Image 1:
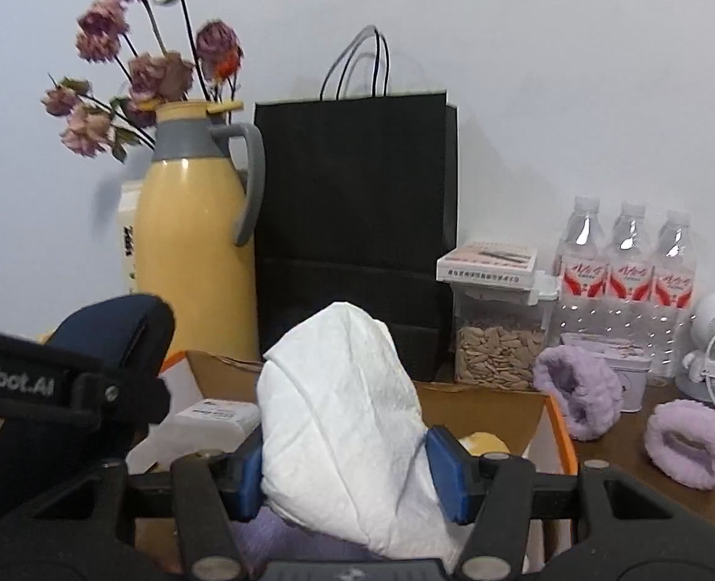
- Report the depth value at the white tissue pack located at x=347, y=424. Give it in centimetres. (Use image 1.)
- The white tissue pack located at x=347, y=424 sits about 11.5 cm away.
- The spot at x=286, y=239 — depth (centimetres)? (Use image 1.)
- Looks like 56.9 cm.
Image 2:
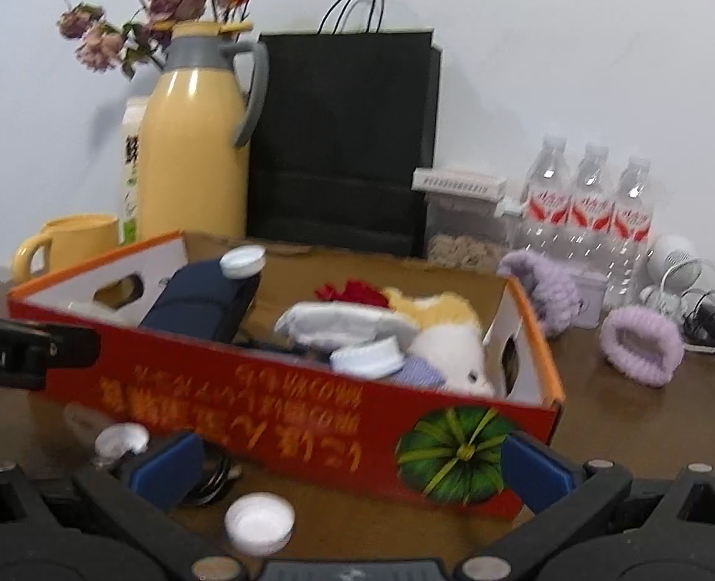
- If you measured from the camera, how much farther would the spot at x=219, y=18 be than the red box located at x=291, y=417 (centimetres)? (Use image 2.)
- About 31.0 cm further away.
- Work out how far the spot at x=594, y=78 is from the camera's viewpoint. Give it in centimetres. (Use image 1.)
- 48.9 cm from the camera.
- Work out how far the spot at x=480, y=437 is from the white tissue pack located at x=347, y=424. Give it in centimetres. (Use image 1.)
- Straight line: 20.4 cm.
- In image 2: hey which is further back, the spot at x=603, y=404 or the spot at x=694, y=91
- Farther: the spot at x=694, y=91
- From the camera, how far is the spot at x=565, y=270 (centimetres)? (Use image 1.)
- Close to 51.1 cm.
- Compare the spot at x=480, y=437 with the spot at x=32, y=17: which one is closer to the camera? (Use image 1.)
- The closer one is the spot at x=480, y=437.
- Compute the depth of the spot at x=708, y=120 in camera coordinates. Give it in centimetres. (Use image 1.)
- About 44.3 cm from the camera.
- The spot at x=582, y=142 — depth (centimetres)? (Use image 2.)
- 57.2 cm.
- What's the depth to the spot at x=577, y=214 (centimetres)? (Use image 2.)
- Close to 55.4 cm.
